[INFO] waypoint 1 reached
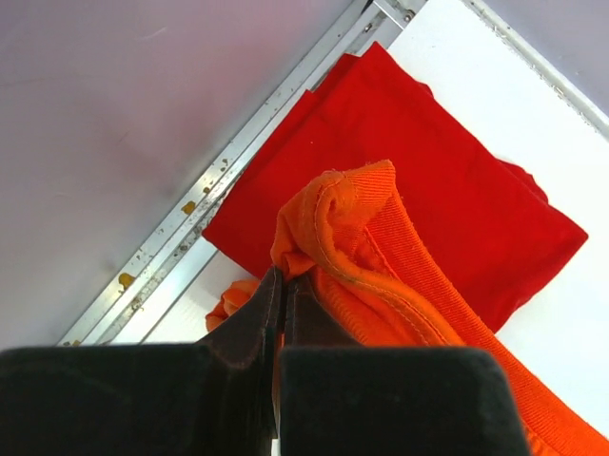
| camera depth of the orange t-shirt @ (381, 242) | 0.158 metres. |
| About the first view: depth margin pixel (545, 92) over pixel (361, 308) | 0.209 metres. |
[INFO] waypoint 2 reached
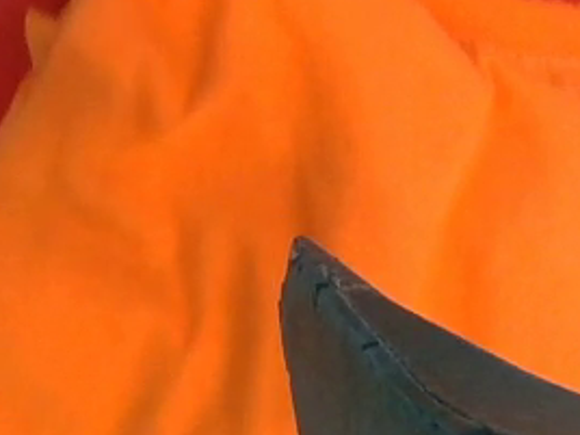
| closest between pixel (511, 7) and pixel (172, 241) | Pixel (172, 241). |
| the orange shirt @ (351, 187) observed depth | 0.228 metres. |
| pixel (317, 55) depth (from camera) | 0.223 metres. |
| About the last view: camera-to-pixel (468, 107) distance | 0.239 metres. |
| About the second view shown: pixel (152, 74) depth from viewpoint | 0.213 metres. |
